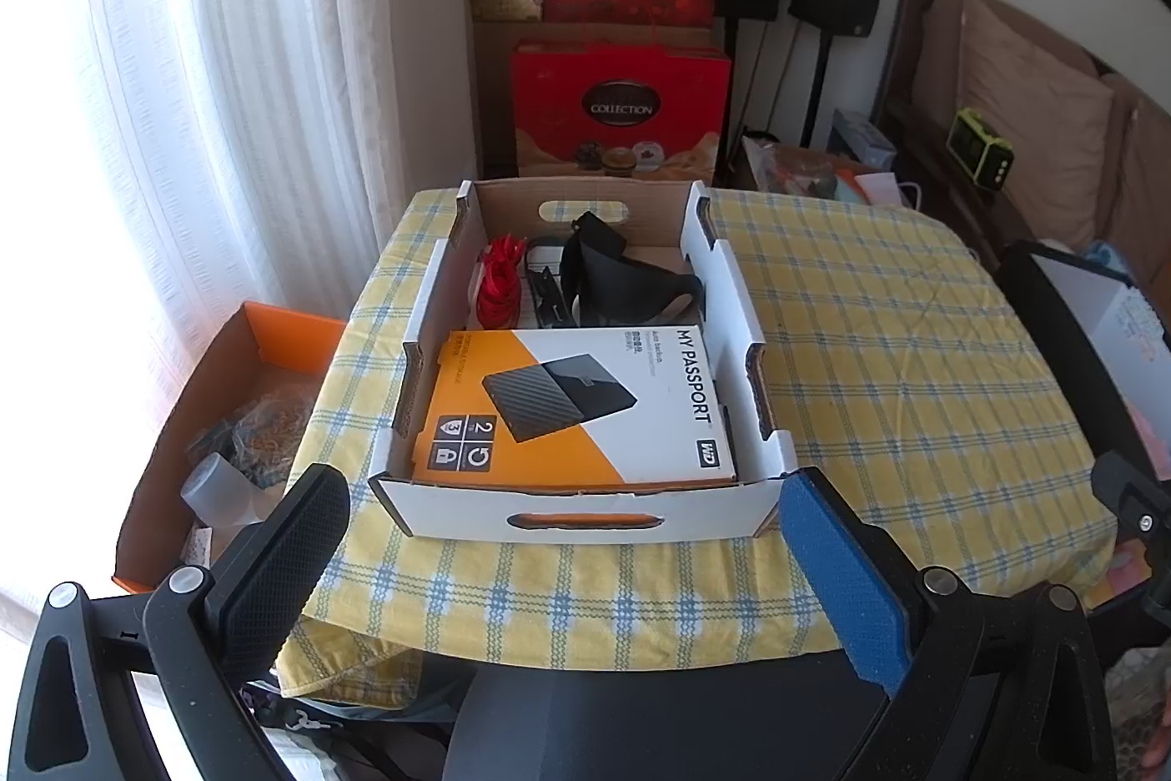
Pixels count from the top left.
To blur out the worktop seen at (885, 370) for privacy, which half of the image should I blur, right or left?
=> Right.
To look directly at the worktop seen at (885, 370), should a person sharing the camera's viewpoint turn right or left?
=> Right.
